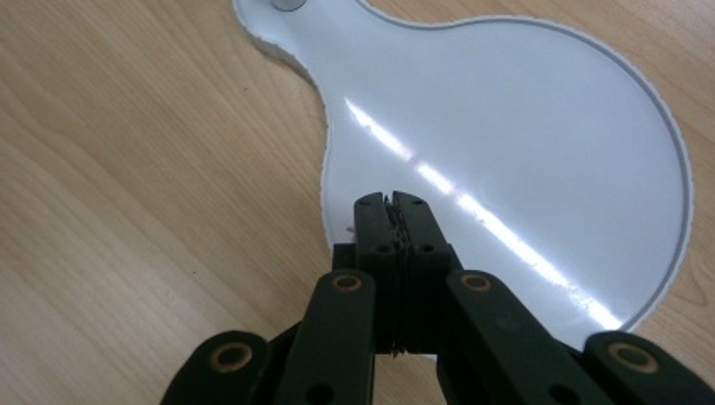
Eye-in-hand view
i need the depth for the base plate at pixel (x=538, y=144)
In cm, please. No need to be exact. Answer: 17 cm
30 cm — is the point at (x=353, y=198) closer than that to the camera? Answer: yes
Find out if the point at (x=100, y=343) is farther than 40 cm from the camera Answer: no
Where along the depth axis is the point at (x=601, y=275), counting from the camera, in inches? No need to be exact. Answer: 7 in
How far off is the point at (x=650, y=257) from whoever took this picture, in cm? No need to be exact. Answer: 17 cm
